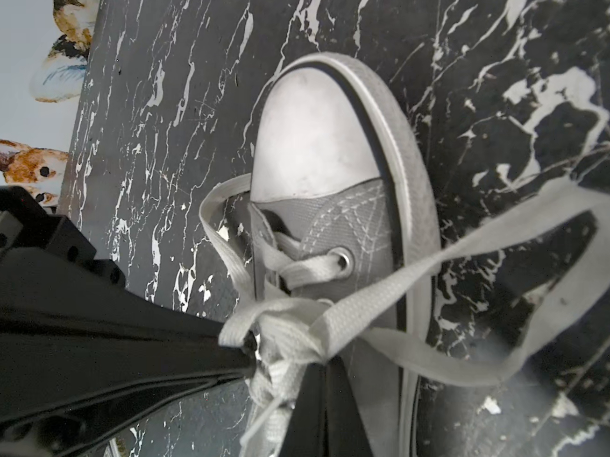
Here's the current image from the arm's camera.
Distance from the fingertips to the shoe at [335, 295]: 2 centimetres.
